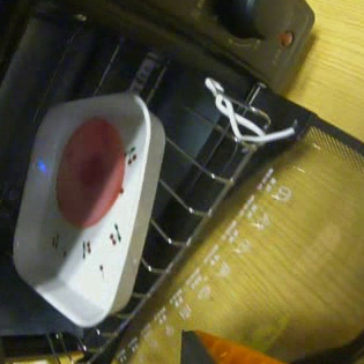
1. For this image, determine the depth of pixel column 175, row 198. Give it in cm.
24.4 cm
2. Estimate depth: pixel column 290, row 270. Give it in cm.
22.8 cm
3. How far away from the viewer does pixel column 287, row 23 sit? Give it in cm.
18.2 cm
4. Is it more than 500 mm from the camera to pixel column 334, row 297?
no
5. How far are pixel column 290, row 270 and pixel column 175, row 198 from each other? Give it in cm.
9.2 cm
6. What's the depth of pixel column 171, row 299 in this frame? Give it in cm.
28.8 cm
